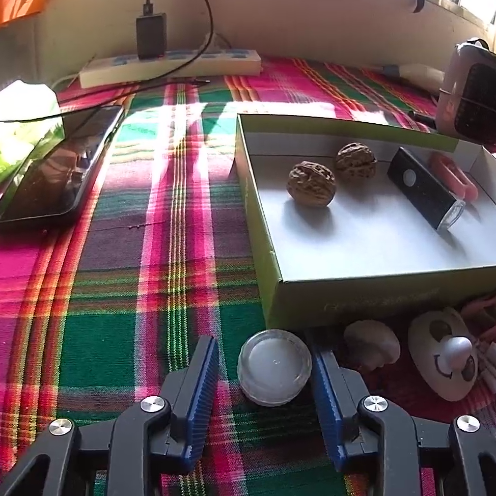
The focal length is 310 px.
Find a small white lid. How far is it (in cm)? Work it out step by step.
Position in the image: (272, 362)
Edges: (274, 329), (274, 406)
Size in the image = 406 − 329 = 77 px
True size ≈ 2.8 cm
Depth = focal length × true size ÷ size in the image = 310 × 2.8 ÷ 77 = 11.3 cm
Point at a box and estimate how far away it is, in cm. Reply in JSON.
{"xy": [360, 256], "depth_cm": 17.0}
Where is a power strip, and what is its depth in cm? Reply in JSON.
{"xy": [230, 61], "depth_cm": 35.6}
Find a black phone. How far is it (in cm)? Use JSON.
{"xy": [46, 192], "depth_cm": 17.9}
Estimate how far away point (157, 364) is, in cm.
12.3
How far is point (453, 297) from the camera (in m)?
0.139
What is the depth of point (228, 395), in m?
0.118
